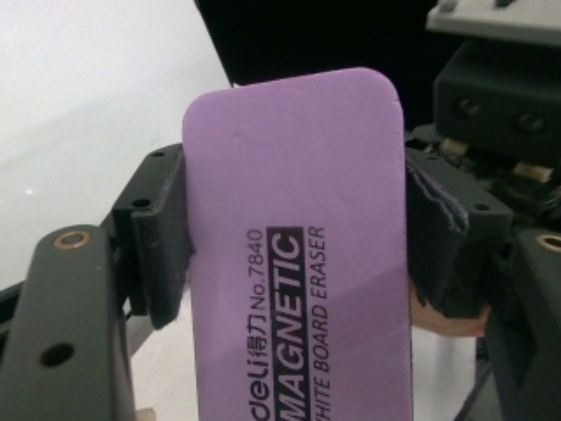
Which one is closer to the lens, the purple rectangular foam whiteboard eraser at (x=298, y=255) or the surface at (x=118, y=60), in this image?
The purple rectangular foam whiteboard eraser at (x=298, y=255)
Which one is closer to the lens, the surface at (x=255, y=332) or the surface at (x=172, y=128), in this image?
The surface at (x=255, y=332)
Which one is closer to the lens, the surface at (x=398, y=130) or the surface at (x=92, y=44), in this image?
The surface at (x=398, y=130)
